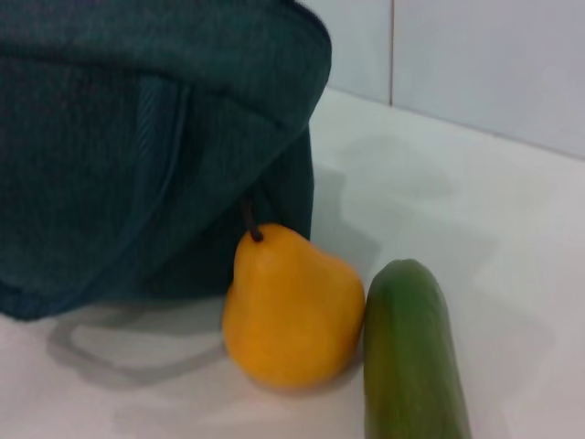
Which of the bag seen at 137,137 and the pear seen at 293,312 is the camera farther from? Tell me briefly. Answer: The pear, by depth.
Would a 1 in slot accommodate the pear seen at 293,312 widthwise? Answer: nope
